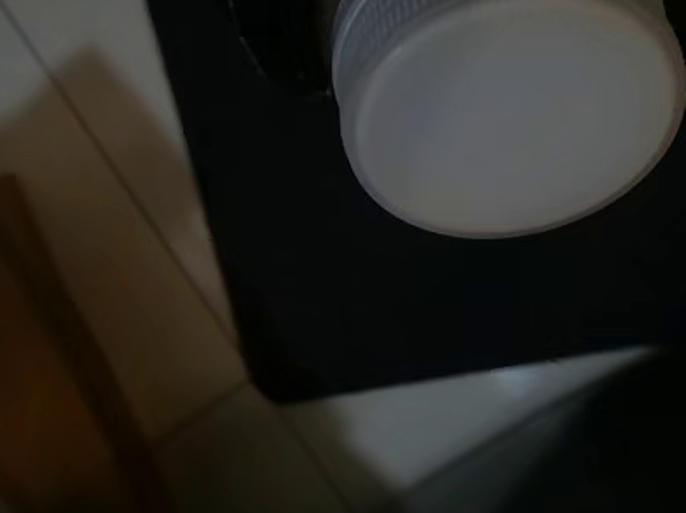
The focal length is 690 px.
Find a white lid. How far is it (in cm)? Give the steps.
Position in the image: (508, 74)
Opposite edges: (341, 101), (669, 28)
Apparent size = √((669 − 341)² + (101 − 28)²) = 336 px
True size ≈ 3.2 cm
Distance from the camera = focal length × true size / apparent size = 690 × 3.2 / 336 = 6.6 cm
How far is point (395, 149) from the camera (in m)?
0.072
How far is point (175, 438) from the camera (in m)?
0.873
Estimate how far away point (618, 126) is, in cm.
7.0
